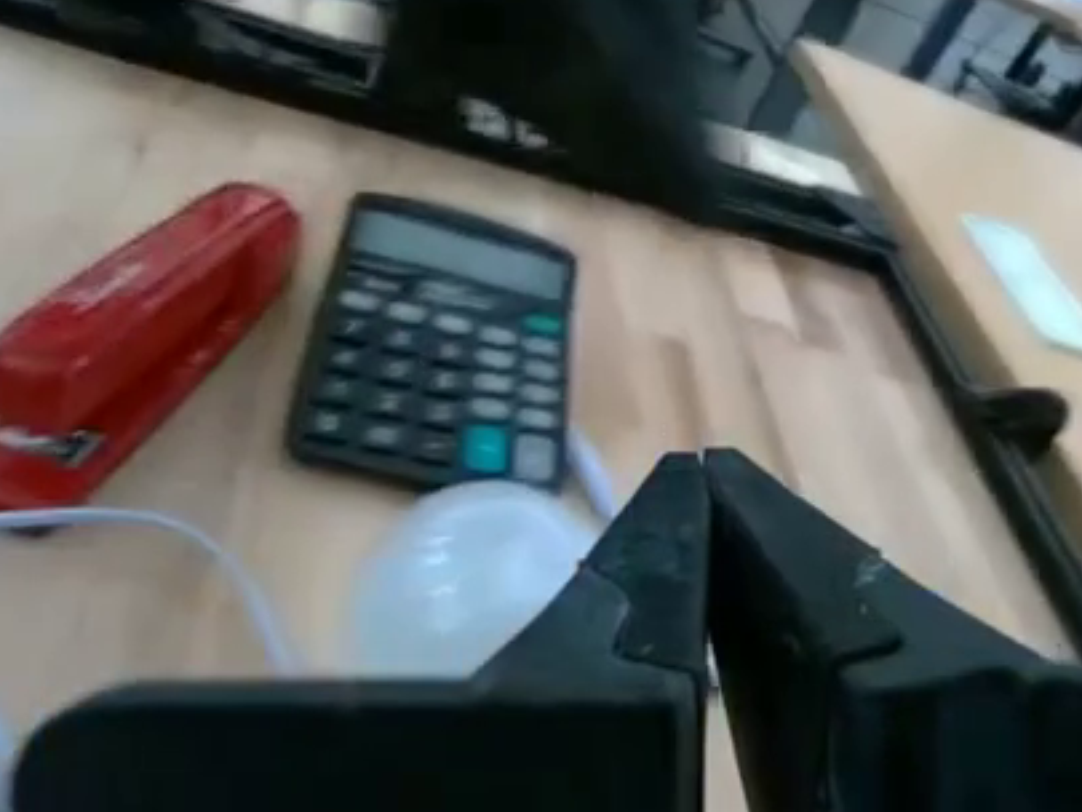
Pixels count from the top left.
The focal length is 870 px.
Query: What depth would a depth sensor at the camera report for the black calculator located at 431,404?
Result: 37.4 centimeters
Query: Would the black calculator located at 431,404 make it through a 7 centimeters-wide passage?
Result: no
